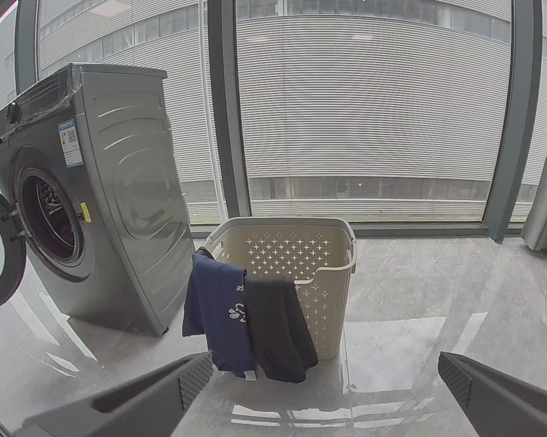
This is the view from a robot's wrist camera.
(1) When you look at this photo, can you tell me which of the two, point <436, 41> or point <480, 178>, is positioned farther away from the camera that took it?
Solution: Point <480, 178>, by depth.
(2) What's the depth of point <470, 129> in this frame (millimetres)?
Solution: It's about 990mm away.
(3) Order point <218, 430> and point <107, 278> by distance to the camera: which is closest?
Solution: Point <218, 430> is closer.
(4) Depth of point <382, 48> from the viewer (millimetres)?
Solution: That's 927mm.
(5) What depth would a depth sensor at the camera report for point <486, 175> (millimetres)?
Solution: It's about 1067mm away.
